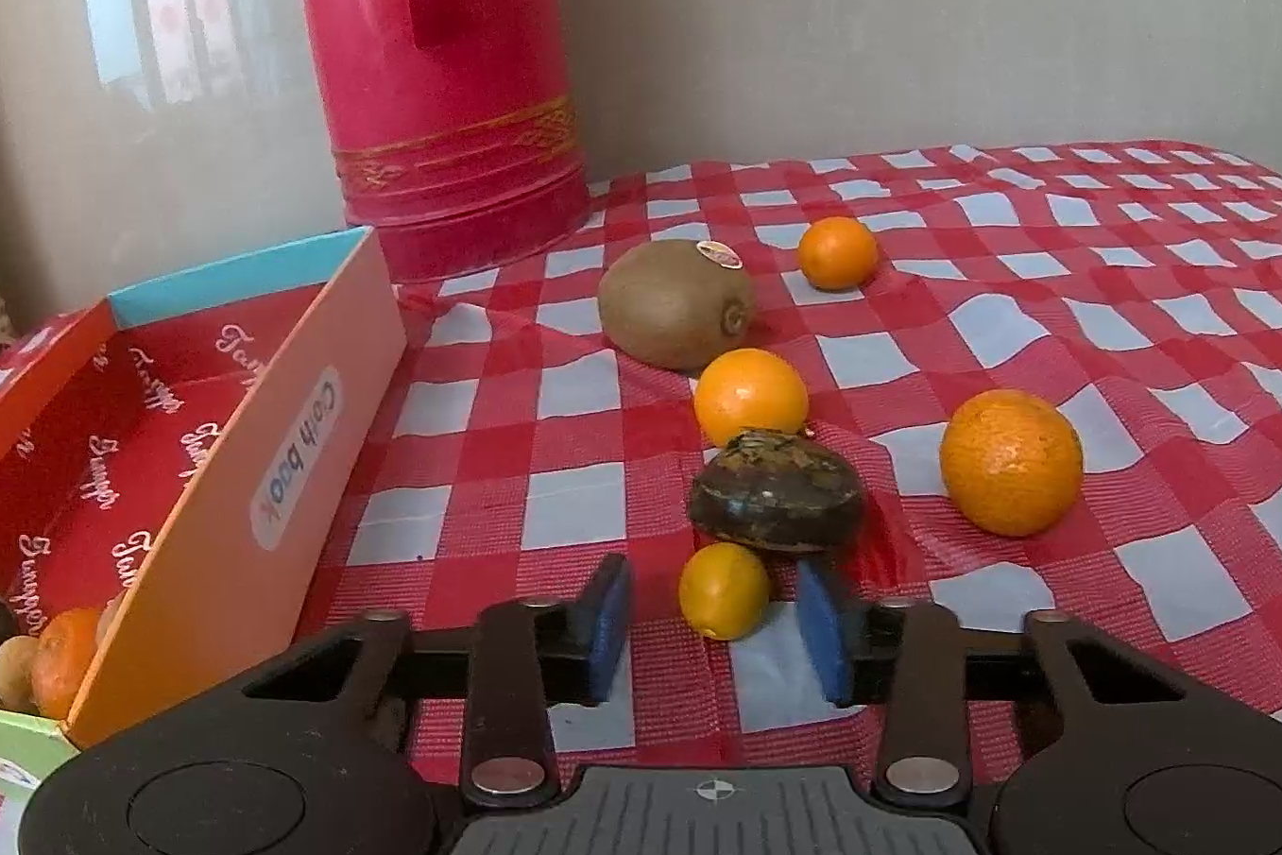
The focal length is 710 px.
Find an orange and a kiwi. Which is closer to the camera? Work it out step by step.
Orange: pixel (1012, 458), depth ≈ 16.8 cm
Kiwi: pixel (676, 309), depth ≈ 24.6 cm
Depths: 16.8 < 24.6
Answer: orange
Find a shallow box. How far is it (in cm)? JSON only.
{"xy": [167, 446], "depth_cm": 24.8}
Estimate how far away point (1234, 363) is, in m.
0.232
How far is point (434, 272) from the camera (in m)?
0.364
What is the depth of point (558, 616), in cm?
10.2
